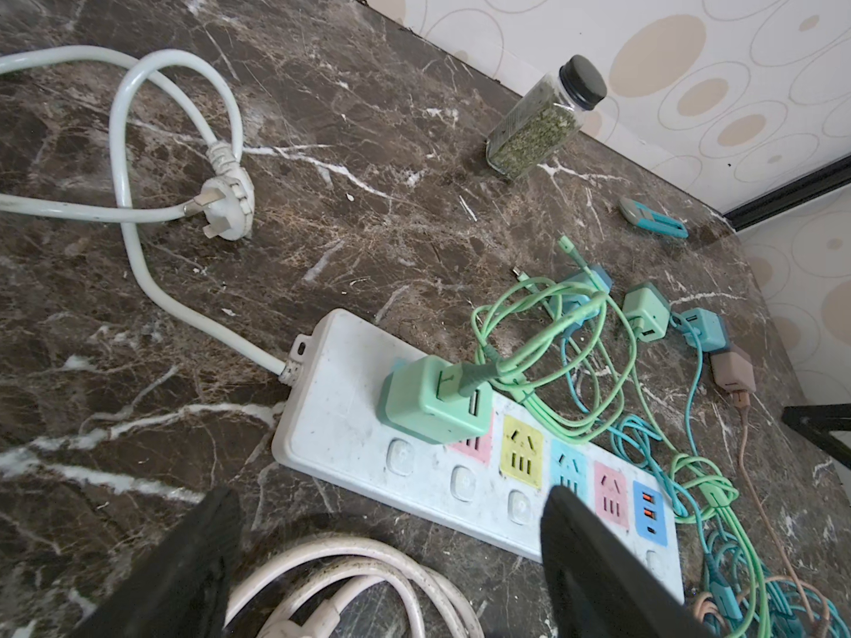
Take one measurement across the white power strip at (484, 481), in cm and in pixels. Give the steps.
True size ~ 8.0 cm
Edges: (465, 532), (514, 403)
Size in pixels = sqrt((514 - 465)**2 + (532 - 403)**2) = 138 px
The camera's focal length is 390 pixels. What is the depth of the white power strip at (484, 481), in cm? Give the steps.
Depth = focal length * true size / size in pixels = 390 * 8.0 / 138 = 22.6 cm
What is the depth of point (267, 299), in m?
0.23
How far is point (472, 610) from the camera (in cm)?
21.1
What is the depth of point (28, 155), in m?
0.20
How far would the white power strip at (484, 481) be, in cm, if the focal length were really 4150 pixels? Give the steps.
Depth = focal length * true size / size in pixels = 4150 * 8.0 / 138 = 240.6 cm
